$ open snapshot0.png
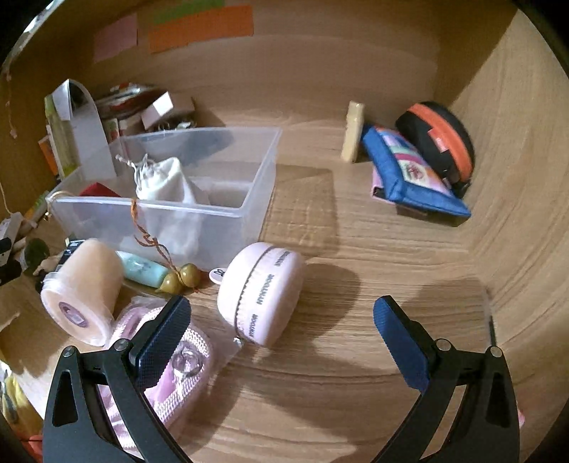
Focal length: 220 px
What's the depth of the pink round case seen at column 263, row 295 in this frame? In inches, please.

4 inches

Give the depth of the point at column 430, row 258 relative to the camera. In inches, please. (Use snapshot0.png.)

8 inches

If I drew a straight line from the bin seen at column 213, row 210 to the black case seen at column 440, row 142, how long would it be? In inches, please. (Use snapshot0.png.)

10 inches

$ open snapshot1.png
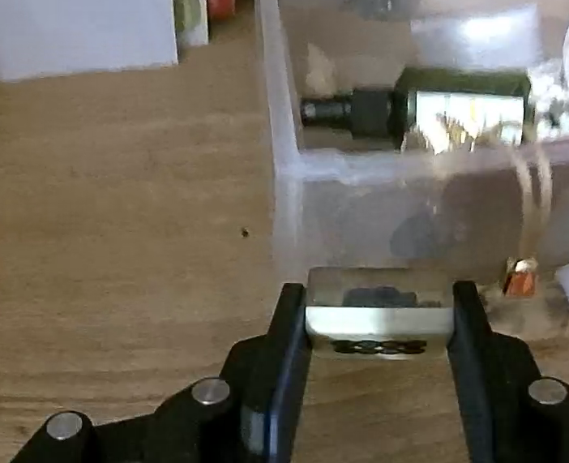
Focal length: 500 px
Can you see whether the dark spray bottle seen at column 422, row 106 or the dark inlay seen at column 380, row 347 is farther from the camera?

The dark spray bottle

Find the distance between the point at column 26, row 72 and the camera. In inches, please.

10 inches

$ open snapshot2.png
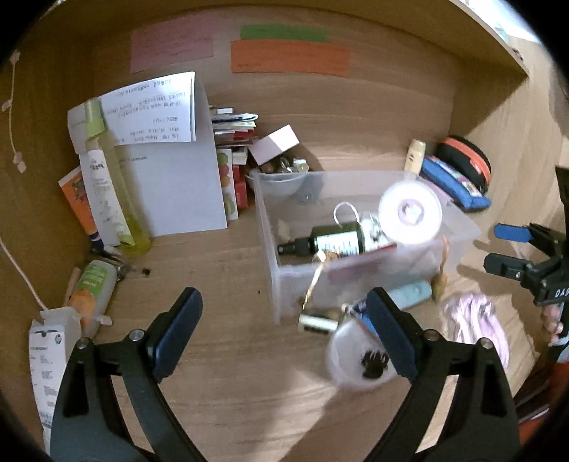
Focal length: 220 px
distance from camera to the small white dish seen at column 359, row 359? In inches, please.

5 inches

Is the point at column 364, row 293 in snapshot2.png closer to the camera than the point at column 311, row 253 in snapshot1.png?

No

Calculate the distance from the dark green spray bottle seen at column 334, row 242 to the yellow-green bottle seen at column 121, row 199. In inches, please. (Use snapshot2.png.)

10 inches

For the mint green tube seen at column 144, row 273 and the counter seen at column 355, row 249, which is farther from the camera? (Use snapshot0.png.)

The counter

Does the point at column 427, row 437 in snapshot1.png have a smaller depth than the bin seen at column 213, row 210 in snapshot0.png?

No

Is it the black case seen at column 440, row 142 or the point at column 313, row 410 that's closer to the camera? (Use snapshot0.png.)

The point at column 313, row 410

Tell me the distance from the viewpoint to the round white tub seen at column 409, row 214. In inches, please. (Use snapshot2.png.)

7 inches

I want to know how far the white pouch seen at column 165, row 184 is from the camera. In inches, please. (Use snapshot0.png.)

6 inches

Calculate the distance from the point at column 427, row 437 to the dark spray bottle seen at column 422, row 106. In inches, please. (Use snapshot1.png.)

5 inches

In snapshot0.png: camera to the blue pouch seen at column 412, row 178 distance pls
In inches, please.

8 inches

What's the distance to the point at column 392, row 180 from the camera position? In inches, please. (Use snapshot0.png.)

8 inches

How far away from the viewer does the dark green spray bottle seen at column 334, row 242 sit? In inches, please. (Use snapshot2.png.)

9 inches

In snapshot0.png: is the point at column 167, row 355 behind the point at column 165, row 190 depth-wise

No

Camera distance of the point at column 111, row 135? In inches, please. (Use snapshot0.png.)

10 inches

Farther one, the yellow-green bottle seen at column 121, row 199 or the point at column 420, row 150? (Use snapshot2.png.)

The point at column 420, row 150

